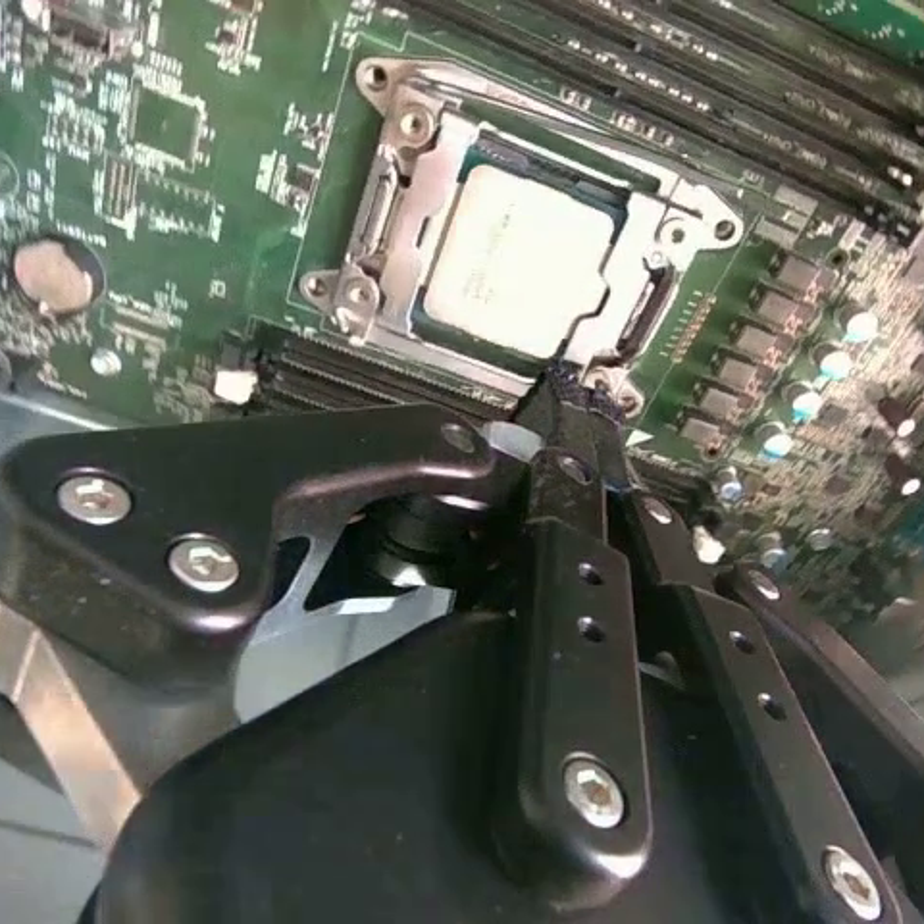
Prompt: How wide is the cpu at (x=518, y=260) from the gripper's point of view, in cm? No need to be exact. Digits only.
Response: 4

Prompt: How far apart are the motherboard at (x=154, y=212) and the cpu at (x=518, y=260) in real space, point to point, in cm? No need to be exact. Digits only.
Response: 10

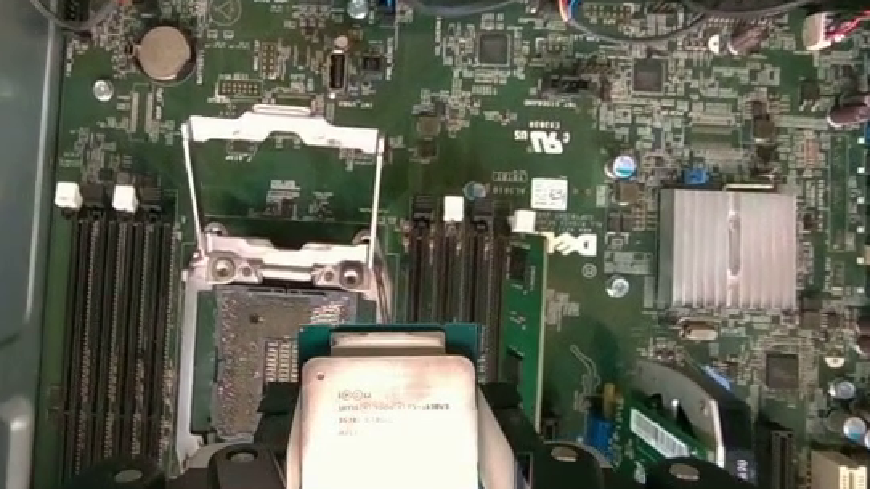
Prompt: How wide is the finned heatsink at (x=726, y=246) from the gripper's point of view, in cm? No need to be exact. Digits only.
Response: 5

